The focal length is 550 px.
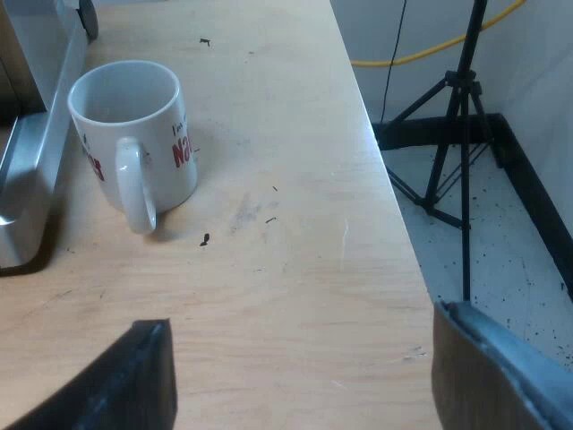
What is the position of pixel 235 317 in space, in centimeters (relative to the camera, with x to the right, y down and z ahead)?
(-4.2, 6.6, 38.8)

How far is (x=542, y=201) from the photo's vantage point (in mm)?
1400

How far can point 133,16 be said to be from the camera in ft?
2.200

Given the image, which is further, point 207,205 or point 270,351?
point 207,205

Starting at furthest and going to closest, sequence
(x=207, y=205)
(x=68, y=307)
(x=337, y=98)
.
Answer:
1. (x=337, y=98)
2. (x=207, y=205)
3. (x=68, y=307)

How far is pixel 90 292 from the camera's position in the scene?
1.322ft

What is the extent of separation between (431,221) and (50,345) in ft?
3.907

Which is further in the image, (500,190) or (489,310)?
(500,190)

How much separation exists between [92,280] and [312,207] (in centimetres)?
18.2

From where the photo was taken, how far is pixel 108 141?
0.391 metres

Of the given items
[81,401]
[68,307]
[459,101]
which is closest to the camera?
[81,401]

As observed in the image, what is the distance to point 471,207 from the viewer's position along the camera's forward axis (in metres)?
1.480

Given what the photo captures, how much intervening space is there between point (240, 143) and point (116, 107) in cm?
11.6

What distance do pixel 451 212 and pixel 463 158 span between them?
22.2cm

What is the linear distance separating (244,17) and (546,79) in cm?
91.3

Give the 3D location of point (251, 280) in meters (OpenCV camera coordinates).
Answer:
(-0.033, 0.042, 0.410)

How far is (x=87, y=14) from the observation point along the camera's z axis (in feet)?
1.963

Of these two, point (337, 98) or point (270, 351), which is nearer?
point (270, 351)

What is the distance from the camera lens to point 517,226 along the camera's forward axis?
143.8cm

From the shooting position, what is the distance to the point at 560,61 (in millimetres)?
1240

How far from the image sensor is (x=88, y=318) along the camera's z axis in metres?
0.388

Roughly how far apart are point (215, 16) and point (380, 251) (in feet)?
1.316

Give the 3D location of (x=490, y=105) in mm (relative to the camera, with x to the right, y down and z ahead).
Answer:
(532, -326, 1500)
